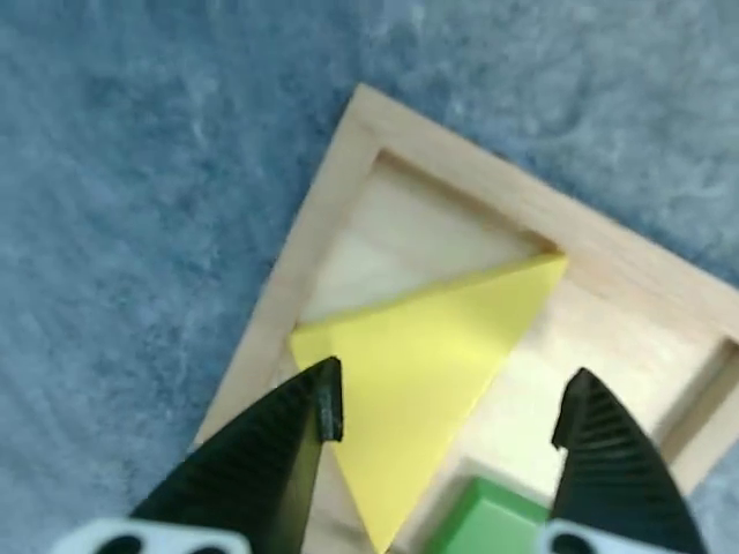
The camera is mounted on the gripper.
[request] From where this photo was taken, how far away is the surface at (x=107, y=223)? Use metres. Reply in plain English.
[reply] Relative to the camera, the surface at (x=107, y=223) sits at a depth of 0.129 m.
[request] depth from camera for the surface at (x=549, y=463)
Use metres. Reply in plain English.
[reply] The distance between the lens and the surface at (x=549, y=463) is 0.141 m.
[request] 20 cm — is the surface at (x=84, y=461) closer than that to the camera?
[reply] yes
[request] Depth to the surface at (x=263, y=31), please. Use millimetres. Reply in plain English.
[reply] The camera is separated from the surface at (x=263, y=31) by 114 mm.
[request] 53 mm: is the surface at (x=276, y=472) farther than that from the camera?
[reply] yes
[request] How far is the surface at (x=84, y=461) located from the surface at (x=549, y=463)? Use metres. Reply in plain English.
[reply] The distance from the surface at (x=84, y=461) to the surface at (x=549, y=463) is 0.131 m.
